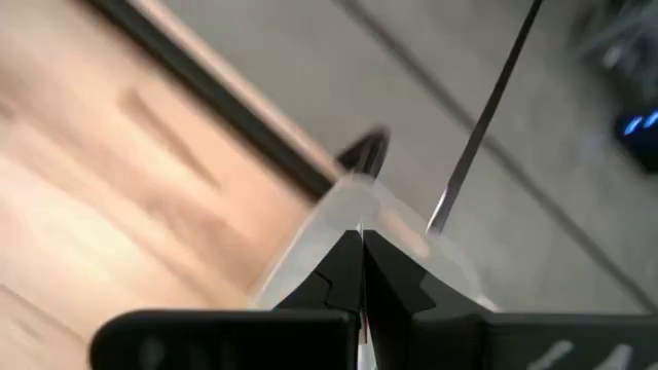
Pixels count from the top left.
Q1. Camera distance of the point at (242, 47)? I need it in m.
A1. Approximately 1.345 m.

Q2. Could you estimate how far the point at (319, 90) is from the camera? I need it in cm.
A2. About 144.8 cm.

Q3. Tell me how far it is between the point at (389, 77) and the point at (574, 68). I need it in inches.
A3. That's roughly 74.3 in.

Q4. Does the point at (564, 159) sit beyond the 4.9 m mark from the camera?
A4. no

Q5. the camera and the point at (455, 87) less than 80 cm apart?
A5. no

